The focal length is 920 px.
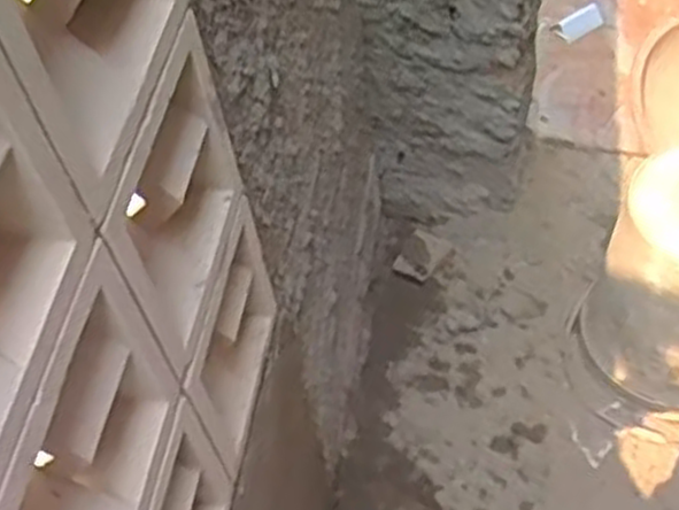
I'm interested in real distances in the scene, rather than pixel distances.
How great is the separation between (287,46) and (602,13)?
4.330 feet

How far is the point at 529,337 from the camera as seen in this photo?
156.3cm

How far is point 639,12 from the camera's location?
6.662 ft

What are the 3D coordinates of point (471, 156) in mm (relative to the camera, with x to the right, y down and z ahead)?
(223, -166, 1553)

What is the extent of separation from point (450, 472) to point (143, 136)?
3.246ft

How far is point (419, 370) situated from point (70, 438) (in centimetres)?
104.0

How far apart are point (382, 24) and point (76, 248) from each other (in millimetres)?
929

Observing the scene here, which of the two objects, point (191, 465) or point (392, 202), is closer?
point (191, 465)

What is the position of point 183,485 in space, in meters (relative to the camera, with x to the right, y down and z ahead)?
(-0.127, 0.187, 0.751)

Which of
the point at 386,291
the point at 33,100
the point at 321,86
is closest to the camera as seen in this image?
the point at 33,100

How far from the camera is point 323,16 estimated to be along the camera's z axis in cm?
110.9

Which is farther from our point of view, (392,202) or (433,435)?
(392,202)

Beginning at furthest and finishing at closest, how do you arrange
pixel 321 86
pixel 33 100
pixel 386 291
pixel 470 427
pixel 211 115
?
1. pixel 386 291
2. pixel 470 427
3. pixel 321 86
4. pixel 211 115
5. pixel 33 100

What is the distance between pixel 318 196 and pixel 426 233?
568 mm

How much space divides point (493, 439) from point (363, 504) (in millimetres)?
230

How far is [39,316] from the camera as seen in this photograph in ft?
1.618

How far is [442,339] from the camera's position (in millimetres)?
1572

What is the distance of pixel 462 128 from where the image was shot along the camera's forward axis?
58.56 inches

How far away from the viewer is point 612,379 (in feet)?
4.772

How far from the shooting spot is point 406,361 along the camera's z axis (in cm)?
156.5

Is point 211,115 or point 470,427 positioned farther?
point 470,427

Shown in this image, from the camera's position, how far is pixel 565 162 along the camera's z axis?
182.3 cm

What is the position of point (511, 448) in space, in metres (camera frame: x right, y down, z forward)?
(0.271, 0.305, 1.434)
